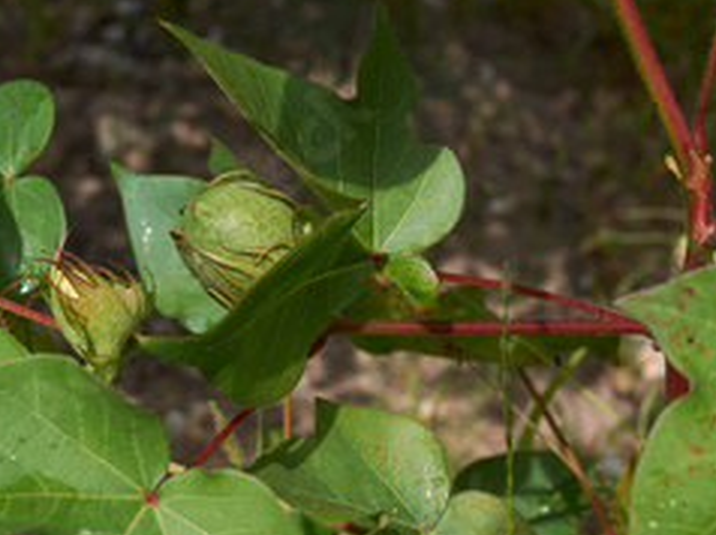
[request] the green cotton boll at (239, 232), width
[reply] 3.3 centimetres.
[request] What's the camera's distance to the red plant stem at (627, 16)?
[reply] 50.0 centimetres.
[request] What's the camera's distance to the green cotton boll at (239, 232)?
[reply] 50.4 centimetres.
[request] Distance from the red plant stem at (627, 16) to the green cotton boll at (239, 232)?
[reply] 11.9 centimetres.
